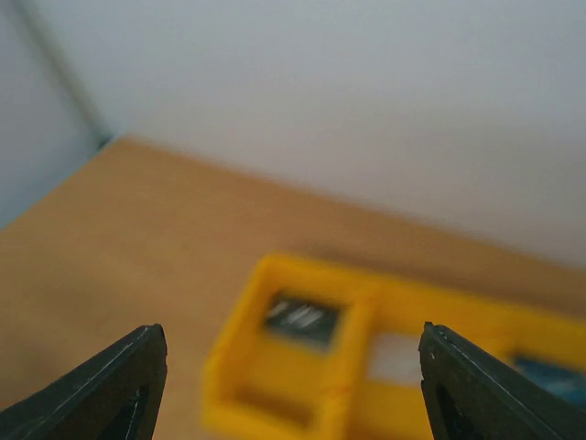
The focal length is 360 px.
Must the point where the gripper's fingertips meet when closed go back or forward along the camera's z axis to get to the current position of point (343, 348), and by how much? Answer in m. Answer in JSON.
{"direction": "forward", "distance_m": 0.233}

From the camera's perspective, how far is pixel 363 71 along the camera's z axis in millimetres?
397

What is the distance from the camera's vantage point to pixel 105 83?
656 millimetres

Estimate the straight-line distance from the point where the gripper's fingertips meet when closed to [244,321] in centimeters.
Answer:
29.9

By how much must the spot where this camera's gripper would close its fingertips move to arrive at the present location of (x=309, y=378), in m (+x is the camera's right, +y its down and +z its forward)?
(0.021, 0.141, 0.294)

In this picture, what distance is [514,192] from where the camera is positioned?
1.351 ft

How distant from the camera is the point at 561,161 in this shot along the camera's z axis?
1.186 ft

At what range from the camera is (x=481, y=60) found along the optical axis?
13.11 inches

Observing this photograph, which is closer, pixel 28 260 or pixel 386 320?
pixel 386 320

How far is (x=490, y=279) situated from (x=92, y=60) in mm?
716

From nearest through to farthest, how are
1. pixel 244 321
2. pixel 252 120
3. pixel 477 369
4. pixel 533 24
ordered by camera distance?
pixel 477 369, pixel 533 24, pixel 244 321, pixel 252 120

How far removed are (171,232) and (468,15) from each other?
470 mm

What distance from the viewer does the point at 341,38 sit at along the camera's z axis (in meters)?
0.383

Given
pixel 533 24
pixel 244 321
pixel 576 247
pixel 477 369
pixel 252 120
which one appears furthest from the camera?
pixel 252 120

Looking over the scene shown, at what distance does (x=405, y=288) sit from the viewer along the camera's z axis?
0.366 m

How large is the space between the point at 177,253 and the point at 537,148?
18.55 inches

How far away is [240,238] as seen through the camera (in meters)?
0.540

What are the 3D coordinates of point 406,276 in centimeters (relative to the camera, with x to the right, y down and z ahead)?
(15.0, 7.6, 46.4)

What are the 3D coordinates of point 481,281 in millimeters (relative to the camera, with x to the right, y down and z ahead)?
(238, 80, 446)

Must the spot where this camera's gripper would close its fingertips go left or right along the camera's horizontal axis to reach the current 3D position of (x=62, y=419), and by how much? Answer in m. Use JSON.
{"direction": "left", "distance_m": 0.036}

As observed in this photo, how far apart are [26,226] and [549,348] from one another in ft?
2.500

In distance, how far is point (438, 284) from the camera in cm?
45.0

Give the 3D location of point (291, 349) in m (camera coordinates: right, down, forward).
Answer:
(0.001, 0.152, 0.413)

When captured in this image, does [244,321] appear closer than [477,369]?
No

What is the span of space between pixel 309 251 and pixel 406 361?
190 mm

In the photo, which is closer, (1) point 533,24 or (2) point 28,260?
(1) point 533,24

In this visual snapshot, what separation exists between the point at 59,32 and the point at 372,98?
1.829ft
